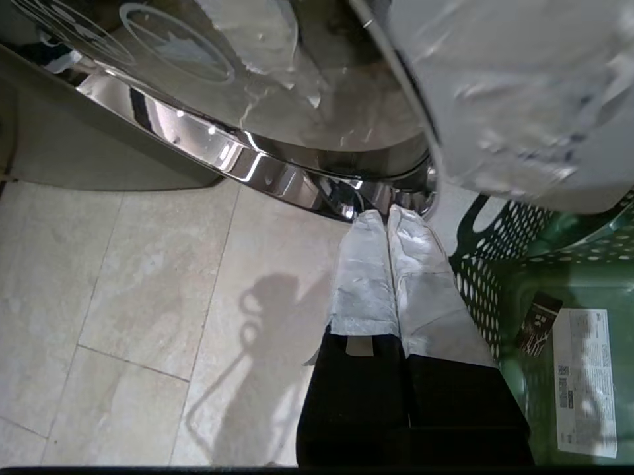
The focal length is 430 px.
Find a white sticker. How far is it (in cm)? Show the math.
Position in the image: (582, 334)
Edge pixels: (556, 384), (612, 382)
Span in pixels = √((612 - 556)² + (384 - 382)²) = 56 px
Real span ≈ 7.3 cm
Distance from the camera = focal length · real span / span in pixels = 430 · 7.3 / 56 = 56.1 cm
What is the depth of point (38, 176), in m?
0.981
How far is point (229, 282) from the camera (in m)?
0.849
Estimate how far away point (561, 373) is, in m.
0.599
